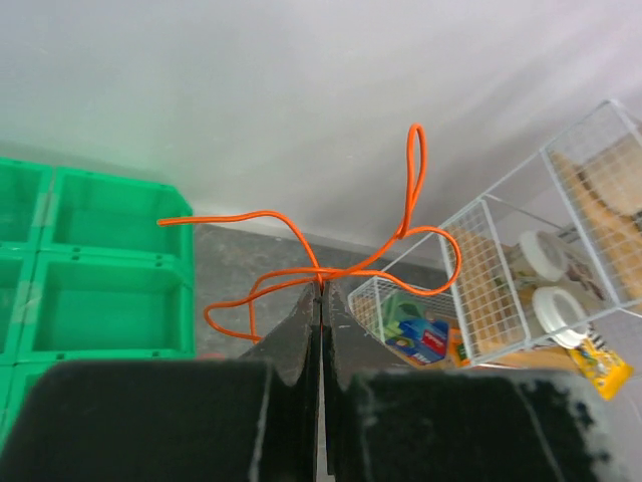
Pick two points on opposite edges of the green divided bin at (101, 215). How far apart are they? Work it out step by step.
Actual span ≈ 17.7 cm
Edge pixels: (48, 207), (191, 231)
Apparent span = √((191 − 48)² + (231 − 207)²) = 145 px
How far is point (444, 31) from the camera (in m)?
0.449
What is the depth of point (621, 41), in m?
0.489
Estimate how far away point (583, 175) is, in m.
0.427
